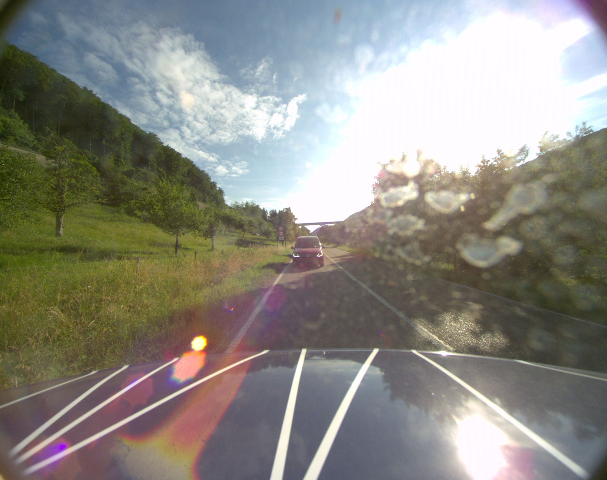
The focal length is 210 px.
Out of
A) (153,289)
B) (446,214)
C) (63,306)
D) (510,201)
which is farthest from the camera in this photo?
(446,214)

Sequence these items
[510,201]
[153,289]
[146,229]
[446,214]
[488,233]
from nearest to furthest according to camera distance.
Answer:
[153,289] < [510,201] < [488,233] < [446,214] < [146,229]

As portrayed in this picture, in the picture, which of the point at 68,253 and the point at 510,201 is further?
the point at 68,253

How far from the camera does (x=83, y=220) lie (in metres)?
23.2

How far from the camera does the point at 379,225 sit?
17.2 meters

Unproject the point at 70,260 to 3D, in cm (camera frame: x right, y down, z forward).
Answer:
(-1009, 80, 917)

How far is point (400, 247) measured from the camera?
17.6m

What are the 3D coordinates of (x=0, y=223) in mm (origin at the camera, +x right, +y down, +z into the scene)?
(-9528, -590, 6672)

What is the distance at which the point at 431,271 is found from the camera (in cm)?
917

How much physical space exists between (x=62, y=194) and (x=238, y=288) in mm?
17201

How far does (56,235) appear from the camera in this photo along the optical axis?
1533 centimetres

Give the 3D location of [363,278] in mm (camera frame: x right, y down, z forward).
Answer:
(2400, 1477, 8657)

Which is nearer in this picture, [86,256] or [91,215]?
[86,256]

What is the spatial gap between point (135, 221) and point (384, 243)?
3842 cm

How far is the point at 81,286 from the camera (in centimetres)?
559

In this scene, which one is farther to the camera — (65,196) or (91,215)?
(91,215)

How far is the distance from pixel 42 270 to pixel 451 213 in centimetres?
1755

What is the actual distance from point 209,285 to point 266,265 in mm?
5545

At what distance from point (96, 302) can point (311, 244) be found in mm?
11443

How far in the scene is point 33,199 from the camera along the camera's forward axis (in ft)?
23.8

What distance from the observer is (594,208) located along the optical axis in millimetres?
7078

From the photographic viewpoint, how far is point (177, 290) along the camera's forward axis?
5.92 m

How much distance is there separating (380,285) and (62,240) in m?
19.3
